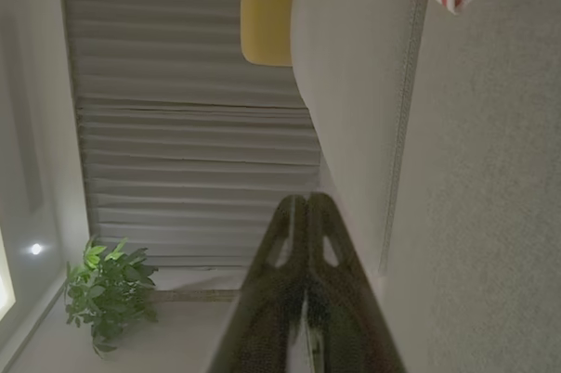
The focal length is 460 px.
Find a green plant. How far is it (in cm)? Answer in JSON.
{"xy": [105, 293], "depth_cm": 329.5}
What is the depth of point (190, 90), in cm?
366.2
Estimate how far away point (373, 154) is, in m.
0.645
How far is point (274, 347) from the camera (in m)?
0.069
